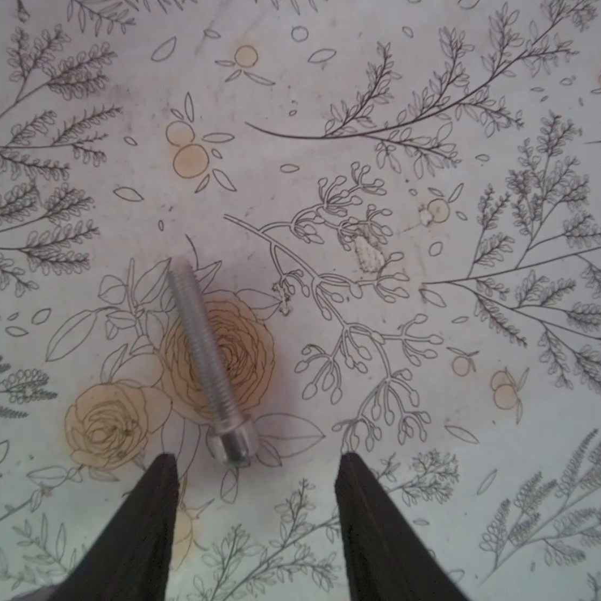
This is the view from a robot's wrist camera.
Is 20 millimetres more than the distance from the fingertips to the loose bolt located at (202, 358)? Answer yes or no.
no

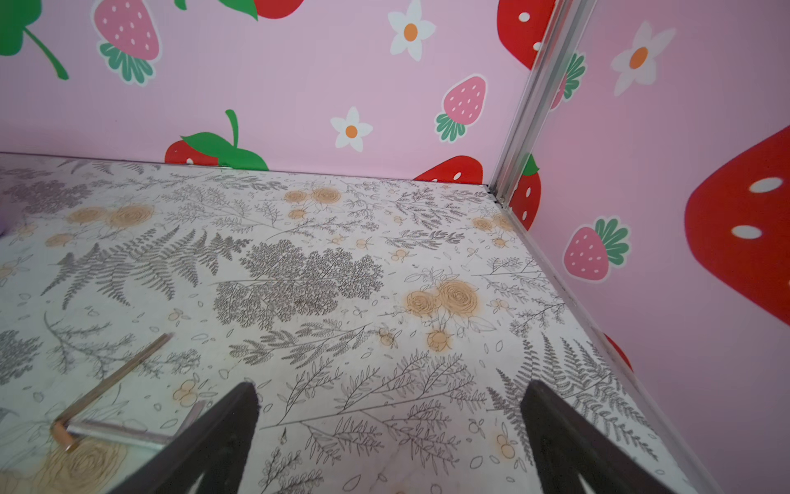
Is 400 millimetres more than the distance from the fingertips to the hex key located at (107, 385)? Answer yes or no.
yes

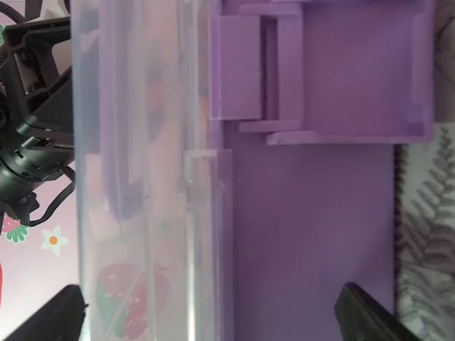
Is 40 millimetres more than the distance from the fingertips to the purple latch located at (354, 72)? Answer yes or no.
no

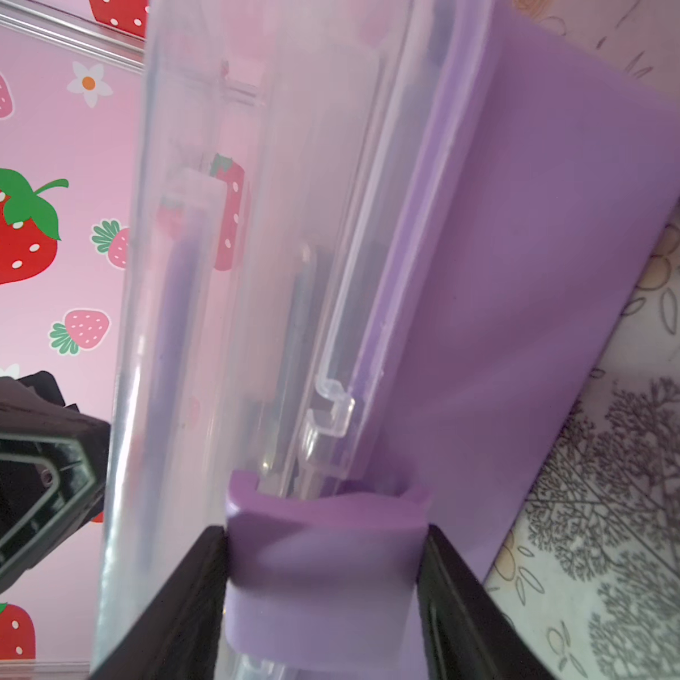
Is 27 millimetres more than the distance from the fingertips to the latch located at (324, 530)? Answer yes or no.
yes

